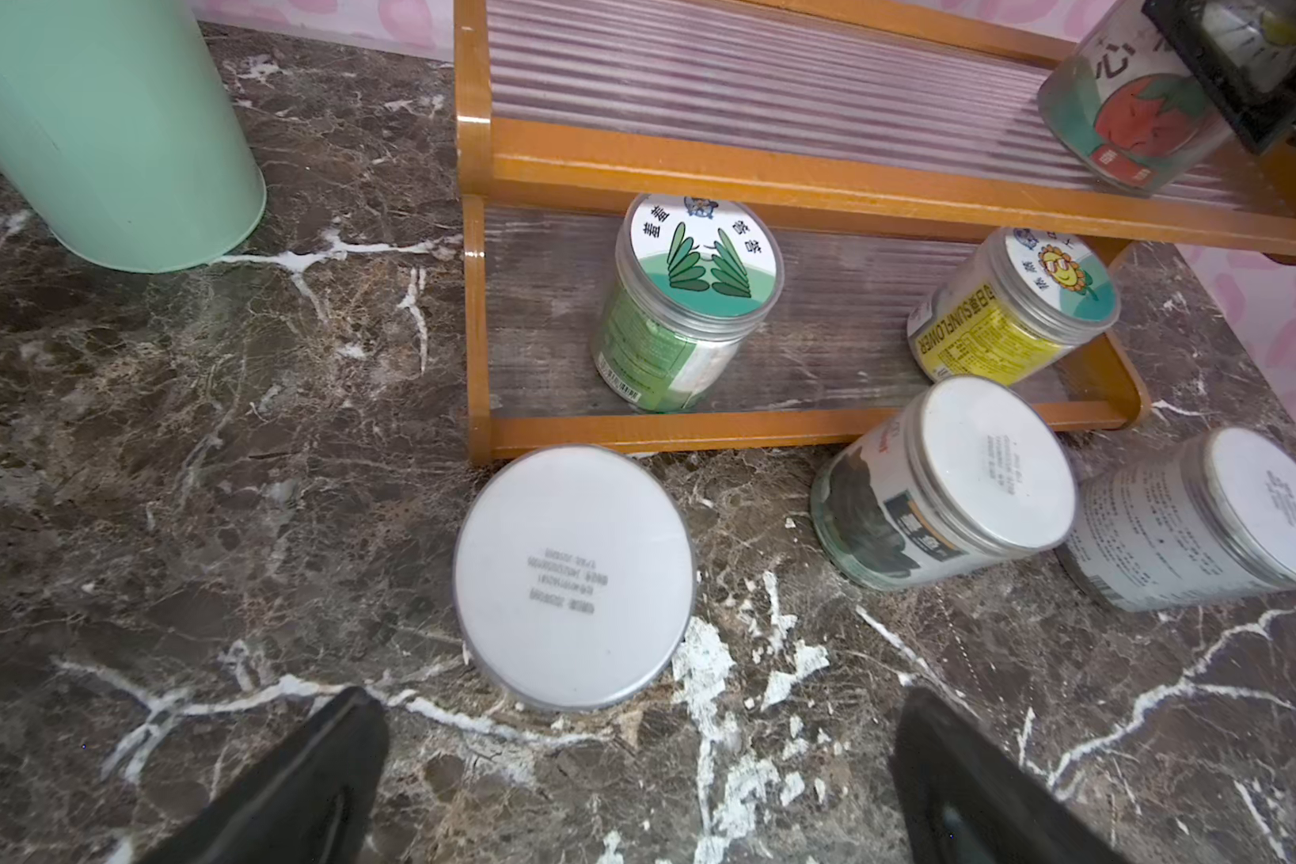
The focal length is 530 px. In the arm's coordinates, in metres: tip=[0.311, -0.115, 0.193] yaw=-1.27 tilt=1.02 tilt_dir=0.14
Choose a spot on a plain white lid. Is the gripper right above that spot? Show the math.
Plain white lid: pixel (575, 501)
Where the gripper would land: (540, 735)
Offset right in the picture ≈ -0.003 m
Offset up in the picture ≈ 0.067 m
Picture right, in the arm's axes = (cos(yaw), sin(yaw)) = (cos(-1.27), sin(-1.27)) = (0.296, -0.955)
Picture up, in the arm's axes = (-sin(yaw), cos(yaw)) = (0.955, 0.296)
Move = offset right × picture right + offset up × picture up = -0.003 × (0.296, -0.955) + 0.067 × (0.955, 0.296) = (0.063, 0.023) m
Goal = tip + move = (0.311, -0.115) + (0.063, 0.023) = (0.374, -0.092) m
Length of the move = √(0.063² + 0.023²) = 0.067 m
Lined up (within 0.02 m)? 0.067 ≥ 0.02, so no
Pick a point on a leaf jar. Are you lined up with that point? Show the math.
Leaf jar: pixel (697, 287)
Where the gripper would land: (540, 735)
Offset right in the picture ≈ 0.046 m
Offset up in the picture ≈ 0.166 m
Picture right, in the arm's axes = (cos(yaw), sin(yaw)) = (cos(-1.27), sin(-1.27)) = (0.296, -0.955)
Picture up, in the arm's axes = (-sin(yaw), cos(yaw)) = (0.955, 0.296)
Move = offset right × picture right + offset up × picture up = 0.046 × (0.296, -0.955) + 0.166 × (0.955, 0.296) = (0.172, 0.005) m
Goal = tip + move = (0.311, -0.115) + (0.172, 0.005) = (0.483, -0.110) m
Length of the move = √(0.172² + 0.005²) = 0.172 m
Lined up (within 0.02 m)? 0.172 ≥ 0.02, so no
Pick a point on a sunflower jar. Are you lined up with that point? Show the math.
Sunflower jar: pixel (1024, 303)
Where the gripper would land: (540, 735)
Offset right in the picture ≈ 0.253 m
Offset up in the picture ≈ 0.203 m
Picture right, in the arm's axes = (cos(yaw), sin(yaw)) = (cos(-1.27), sin(-1.27)) = (0.296, -0.955)
Picture up, in the arm's axes = (-sin(yaw), cos(yaw)) = (0.955, 0.296)
Move = offset right × picture right + offset up × picture up = 0.253 × (0.296, -0.955) + 0.203 × (0.955, 0.296) = (0.269, -0.182) m
Goal = tip + move = (0.311, -0.115) + (0.269, -0.182) = (0.580, -0.297) m
Length of the move = √(0.269² + (-0.182)²) = 0.325 m
Lined up (within 0.02 m)? 0.325 ≥ 0.02, so no
